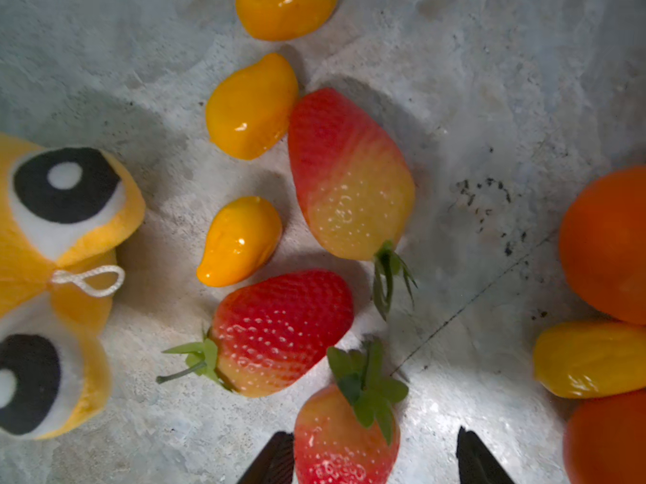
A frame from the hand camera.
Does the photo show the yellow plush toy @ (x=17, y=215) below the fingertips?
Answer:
No.
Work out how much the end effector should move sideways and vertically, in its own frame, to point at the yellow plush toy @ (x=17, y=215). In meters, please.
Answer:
Left by 0.11 m / up by 0.05 m.
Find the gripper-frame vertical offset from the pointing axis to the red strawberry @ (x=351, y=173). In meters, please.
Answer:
Up by 0.07 m.
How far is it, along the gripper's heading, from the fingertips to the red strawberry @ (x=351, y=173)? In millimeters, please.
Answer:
38 mm.
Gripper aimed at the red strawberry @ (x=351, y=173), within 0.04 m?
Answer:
No.
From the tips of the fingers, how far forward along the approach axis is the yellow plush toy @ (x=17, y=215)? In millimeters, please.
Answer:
40 mm.
